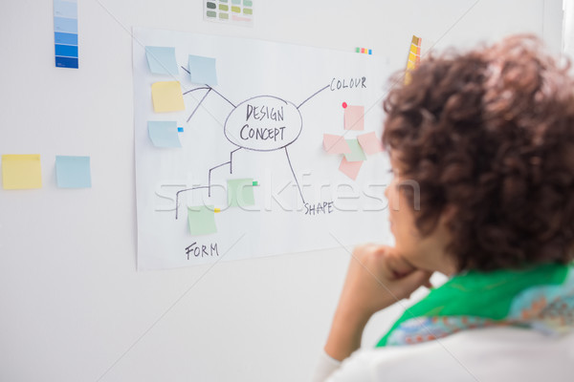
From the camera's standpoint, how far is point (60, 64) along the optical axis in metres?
1.10

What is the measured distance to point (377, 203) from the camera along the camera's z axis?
1651 millimetres

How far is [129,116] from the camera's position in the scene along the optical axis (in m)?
1.19

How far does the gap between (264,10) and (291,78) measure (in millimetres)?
216

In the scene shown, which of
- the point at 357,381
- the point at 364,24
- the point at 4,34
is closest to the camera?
the point at 357,381

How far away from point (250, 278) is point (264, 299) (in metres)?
0.09

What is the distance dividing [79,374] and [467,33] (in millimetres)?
1783

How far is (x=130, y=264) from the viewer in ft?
4.00

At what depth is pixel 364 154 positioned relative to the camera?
1.59 meters

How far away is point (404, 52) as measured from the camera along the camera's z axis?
5.45 ft

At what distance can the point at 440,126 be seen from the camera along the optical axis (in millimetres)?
524

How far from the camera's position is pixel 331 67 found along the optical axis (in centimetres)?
150

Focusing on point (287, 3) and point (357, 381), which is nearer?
point (357, 381)

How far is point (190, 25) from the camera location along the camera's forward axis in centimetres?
125

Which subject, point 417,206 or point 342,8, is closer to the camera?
point 417,206

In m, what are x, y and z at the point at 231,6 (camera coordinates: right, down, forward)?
(-0.16, -0.53, 1.30)

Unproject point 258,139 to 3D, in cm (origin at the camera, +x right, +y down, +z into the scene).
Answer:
(-9, -15, 138)

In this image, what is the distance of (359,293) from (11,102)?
0.90 meters

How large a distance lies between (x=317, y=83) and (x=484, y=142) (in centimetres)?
102

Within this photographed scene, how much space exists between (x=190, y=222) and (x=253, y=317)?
38cm

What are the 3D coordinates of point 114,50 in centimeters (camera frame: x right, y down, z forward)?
(-44, -36, 116)

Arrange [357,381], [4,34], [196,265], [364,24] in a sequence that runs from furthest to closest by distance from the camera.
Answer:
[364,24] → [196,265] → [4,34] → [357,381]

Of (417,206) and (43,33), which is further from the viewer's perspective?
(43,33)
